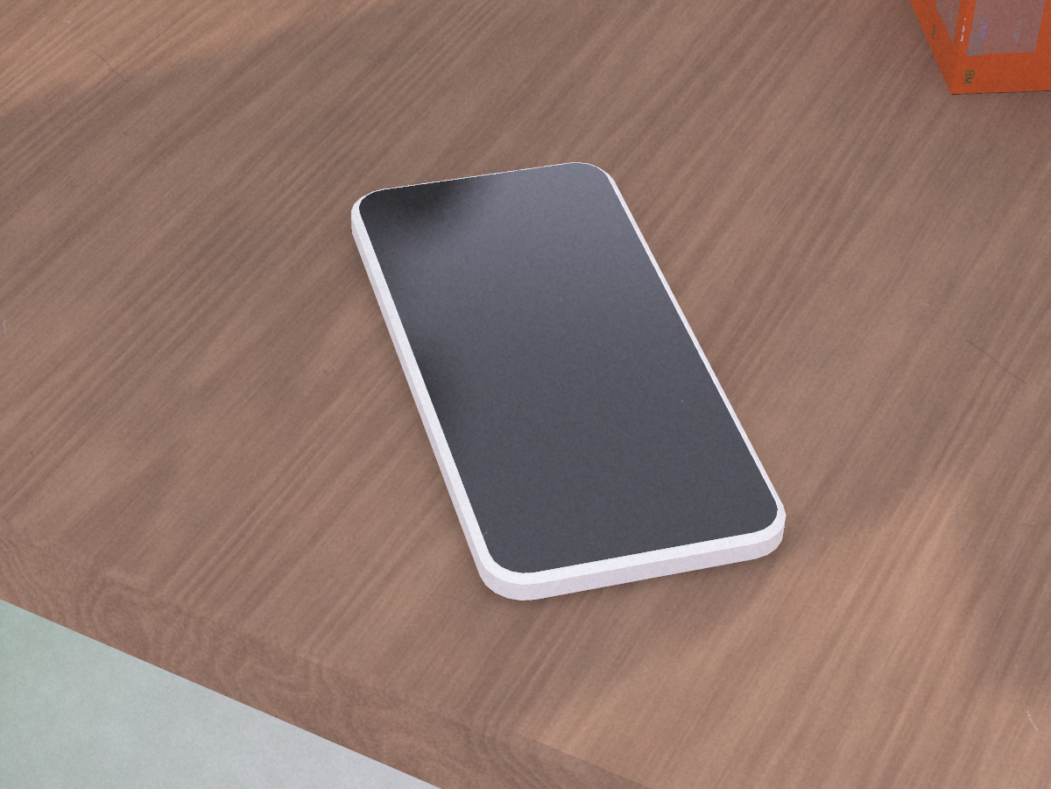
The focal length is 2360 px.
Query: nearer the camera? point (835, 705) or point (365, 243)
Result: point (835, 705)
Query: Depth of the phone near (560, 383) from the viewer (centimetres)?
Result: 56.1 centimetres
Query: Guess how far point (62, 222) is from the lens. (in centimetres)
Result: 61.5 centimetres
Query: Distance of the phone near (560, 383) relative to point (532, 599) (centimetres)?
Result: 6.5 centimetres
Query: How far into the scene is point (532, 599), counting from the camera (centimetres)?
Result: 51.7 centimetres
